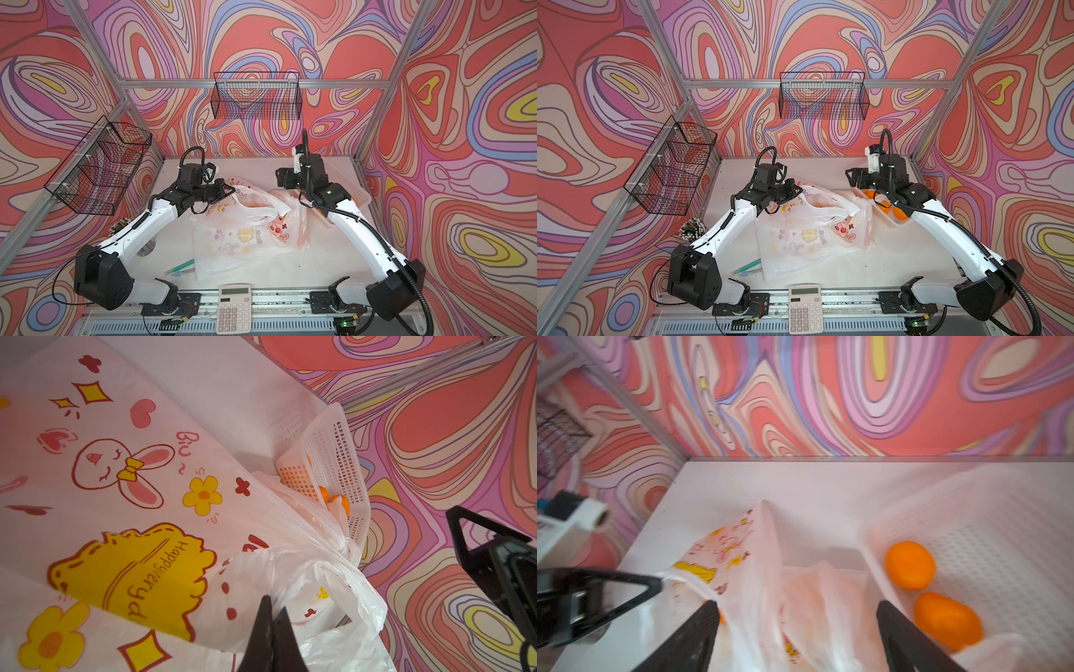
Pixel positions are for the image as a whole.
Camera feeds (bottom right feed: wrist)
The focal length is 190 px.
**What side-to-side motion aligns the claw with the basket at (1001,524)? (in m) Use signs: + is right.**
0.340

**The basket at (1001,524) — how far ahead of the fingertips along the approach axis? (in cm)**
20.5

